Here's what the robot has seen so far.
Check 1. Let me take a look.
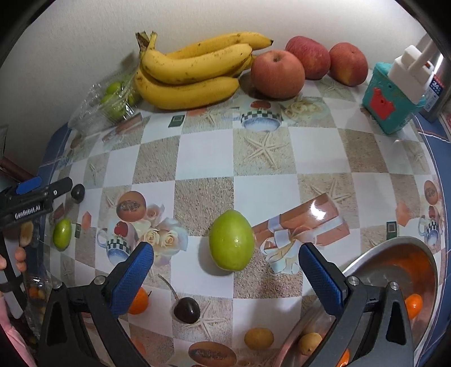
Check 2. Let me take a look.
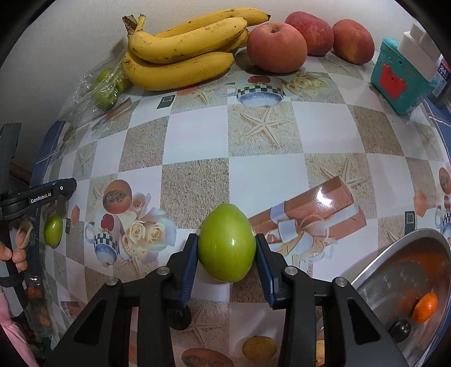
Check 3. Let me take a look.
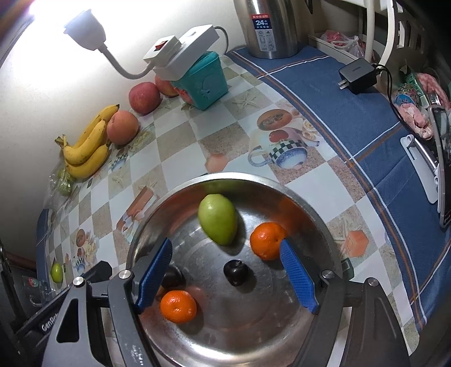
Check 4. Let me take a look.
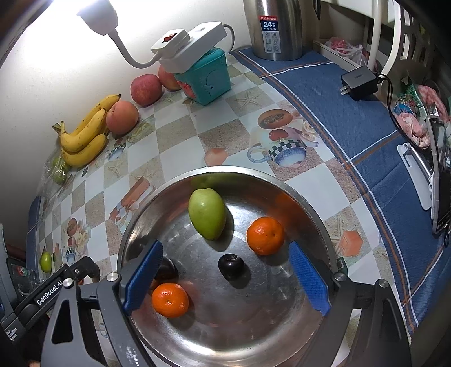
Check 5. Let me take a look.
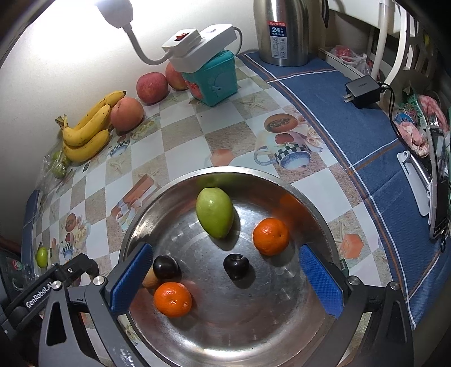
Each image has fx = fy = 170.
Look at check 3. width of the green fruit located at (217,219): 0.05 m.
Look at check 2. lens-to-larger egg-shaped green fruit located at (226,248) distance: 0.10 m.
